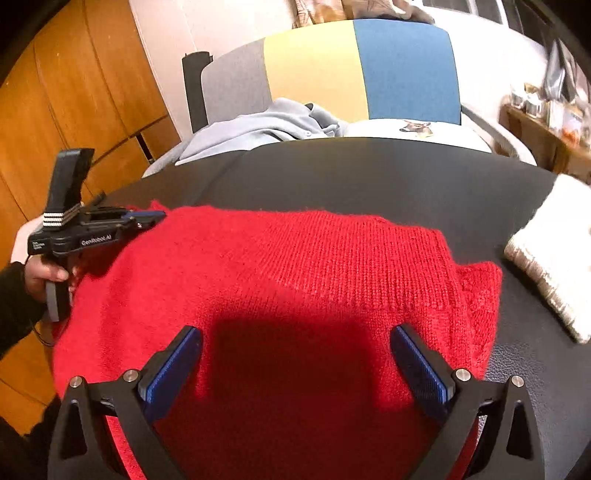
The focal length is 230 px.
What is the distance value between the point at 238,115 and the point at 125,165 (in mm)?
717

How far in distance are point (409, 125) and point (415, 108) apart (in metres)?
0.21

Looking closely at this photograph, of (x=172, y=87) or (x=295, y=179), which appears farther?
(x=172, y=87)

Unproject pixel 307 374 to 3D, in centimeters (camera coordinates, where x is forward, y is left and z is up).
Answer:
(12.8, -0.7, -7.2)

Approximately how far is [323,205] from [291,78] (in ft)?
2.61

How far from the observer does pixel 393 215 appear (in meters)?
0.20

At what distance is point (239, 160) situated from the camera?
397 millimetres

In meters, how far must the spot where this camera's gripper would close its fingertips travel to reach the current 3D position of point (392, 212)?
0.14

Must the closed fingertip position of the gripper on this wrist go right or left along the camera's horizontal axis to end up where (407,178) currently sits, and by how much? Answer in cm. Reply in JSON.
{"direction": "right", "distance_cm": 13.4}

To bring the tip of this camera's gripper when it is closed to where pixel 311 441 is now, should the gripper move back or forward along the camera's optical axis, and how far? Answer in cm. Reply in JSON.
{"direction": "back", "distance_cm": 2.9}

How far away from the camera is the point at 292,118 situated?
663mm

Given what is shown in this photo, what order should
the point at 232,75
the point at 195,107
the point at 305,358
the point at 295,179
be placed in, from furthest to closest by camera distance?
the point at 195,107 > the point at 232,75 > the point at 295,179 > the point at 305,358

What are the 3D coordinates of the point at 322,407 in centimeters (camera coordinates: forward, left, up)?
(11.3, -1.6, -8.8)

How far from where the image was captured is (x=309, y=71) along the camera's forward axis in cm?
64.5

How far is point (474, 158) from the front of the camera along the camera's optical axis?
0.799 feet

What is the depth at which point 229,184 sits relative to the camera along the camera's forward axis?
1.080 ft

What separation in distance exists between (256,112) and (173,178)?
1.951 ft

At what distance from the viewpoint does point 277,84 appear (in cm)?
71.5

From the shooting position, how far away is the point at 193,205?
1.039 ft

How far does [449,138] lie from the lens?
0.45 meters

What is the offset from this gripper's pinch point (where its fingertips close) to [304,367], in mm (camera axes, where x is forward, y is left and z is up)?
(2, -5, -31)

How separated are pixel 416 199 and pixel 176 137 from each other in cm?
164.7

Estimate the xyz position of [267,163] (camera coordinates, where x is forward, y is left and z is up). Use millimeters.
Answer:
(349, 44, 158)

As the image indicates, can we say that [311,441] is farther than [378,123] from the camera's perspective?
No

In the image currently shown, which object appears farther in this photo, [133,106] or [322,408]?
[133,106]

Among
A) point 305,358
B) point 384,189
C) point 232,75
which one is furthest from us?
point 232,75

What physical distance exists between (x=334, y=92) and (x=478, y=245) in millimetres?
811
